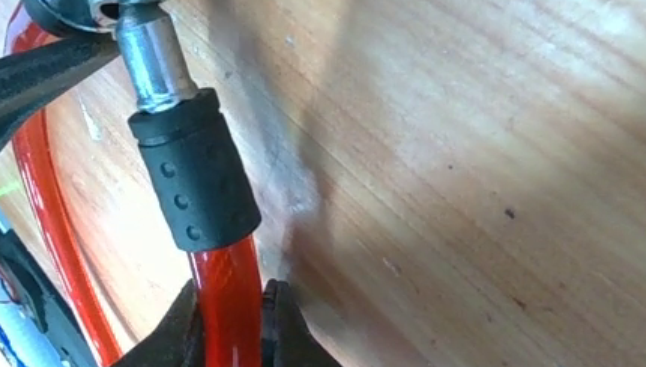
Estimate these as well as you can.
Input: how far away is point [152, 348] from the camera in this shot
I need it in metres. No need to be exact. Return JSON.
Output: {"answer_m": 0.10}
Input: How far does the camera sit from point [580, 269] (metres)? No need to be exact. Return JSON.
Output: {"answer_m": 0.08}
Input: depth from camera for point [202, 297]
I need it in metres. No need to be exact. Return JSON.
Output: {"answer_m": 0.12}
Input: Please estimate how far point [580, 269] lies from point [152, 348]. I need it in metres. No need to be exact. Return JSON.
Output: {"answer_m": 0.06}
